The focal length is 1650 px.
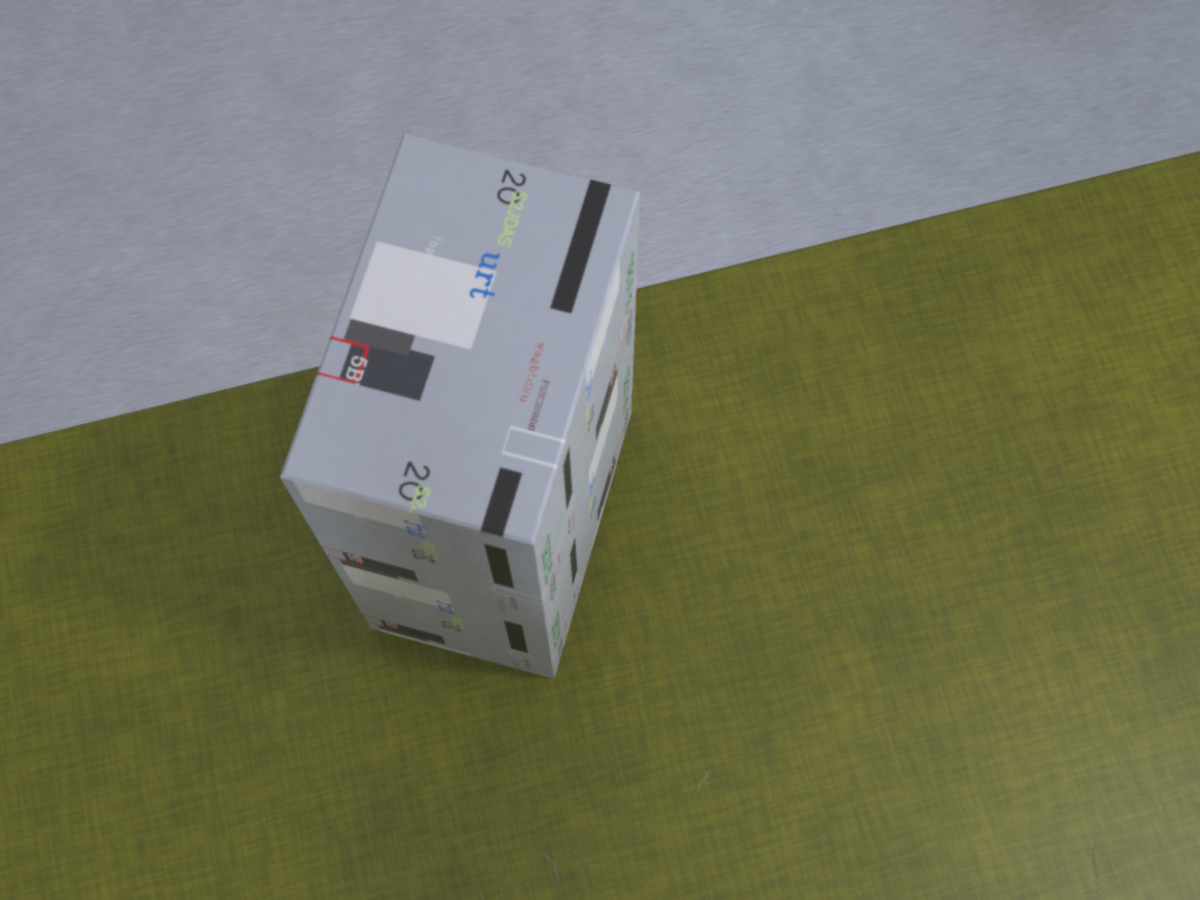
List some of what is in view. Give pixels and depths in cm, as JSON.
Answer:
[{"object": "box", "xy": [474, 402], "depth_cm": 38.0}]

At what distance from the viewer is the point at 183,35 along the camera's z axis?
168.7 cm

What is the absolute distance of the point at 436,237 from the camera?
394 millimetres

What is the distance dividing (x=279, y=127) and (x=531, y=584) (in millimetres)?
1331

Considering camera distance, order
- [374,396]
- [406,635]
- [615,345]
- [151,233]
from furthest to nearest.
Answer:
[151,233] > [406,635] > [615,345] > [374,396]

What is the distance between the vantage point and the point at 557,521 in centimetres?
40.6

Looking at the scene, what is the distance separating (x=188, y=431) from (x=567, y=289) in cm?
20.3

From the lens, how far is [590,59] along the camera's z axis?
167.6 centimetres

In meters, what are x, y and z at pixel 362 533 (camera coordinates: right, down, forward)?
(-0.058, 0.020, 0.405)

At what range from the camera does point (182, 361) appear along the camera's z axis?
1570mm

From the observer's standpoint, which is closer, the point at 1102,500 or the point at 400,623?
the point at 400,623

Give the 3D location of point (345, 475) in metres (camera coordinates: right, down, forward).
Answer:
(-0.058, 0.006, 0.375)

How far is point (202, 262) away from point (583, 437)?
1.26 m

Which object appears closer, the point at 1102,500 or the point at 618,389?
the point at 618,389

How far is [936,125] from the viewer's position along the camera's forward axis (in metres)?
1.65

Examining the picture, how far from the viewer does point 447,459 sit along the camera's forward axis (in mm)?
376

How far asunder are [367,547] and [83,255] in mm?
1288

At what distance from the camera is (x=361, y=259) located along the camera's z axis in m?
0.39
